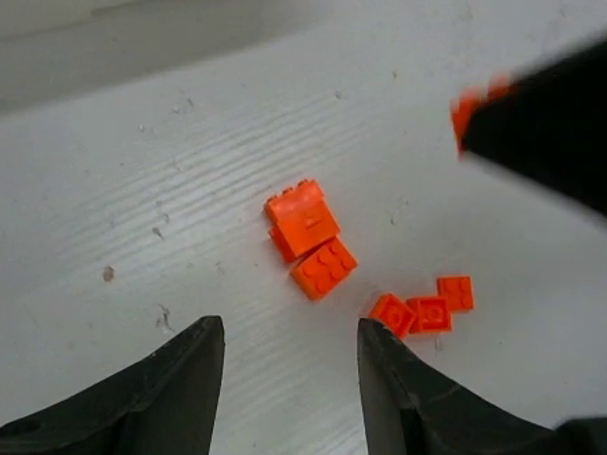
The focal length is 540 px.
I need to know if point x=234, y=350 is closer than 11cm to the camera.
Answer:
No
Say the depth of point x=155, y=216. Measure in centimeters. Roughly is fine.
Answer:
Approximately 22cm.
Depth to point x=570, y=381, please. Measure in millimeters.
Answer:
The depth is 255mm.
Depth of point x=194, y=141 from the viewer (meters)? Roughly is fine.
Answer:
Maybe 0.23m.
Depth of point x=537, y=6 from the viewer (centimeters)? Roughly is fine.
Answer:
Maybe 31cm.
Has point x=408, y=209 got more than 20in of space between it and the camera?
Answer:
No
